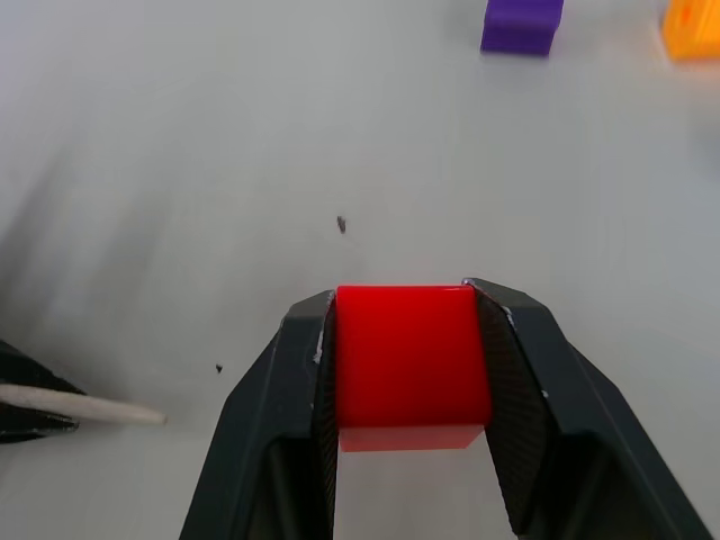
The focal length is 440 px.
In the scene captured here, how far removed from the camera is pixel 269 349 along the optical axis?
71mm

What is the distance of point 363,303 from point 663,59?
7.33 inches

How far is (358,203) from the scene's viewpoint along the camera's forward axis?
0.537 ft

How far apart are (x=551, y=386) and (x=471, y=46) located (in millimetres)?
186

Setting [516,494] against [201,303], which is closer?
[516,494]

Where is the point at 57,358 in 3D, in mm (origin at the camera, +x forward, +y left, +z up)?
(149, 103, -32)

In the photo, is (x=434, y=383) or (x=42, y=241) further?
(x=42, y=241)

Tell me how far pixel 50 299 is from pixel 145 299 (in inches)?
1.57

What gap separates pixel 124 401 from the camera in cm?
13.9

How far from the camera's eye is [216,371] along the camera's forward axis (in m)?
0.139

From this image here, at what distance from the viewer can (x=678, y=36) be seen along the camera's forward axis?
17.9 cm

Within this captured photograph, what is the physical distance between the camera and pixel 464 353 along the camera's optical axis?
3.21 inches

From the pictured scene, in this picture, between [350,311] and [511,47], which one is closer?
[350,311]

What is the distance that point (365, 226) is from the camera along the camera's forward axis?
0.158 metres

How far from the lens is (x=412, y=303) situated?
86 mm

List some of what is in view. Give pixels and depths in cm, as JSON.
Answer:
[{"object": "red block", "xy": [411, 366], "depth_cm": 8.0}]

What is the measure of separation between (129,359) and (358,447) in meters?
0.092

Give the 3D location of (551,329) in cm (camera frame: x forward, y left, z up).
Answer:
(7.1, -3.1, -1.0)
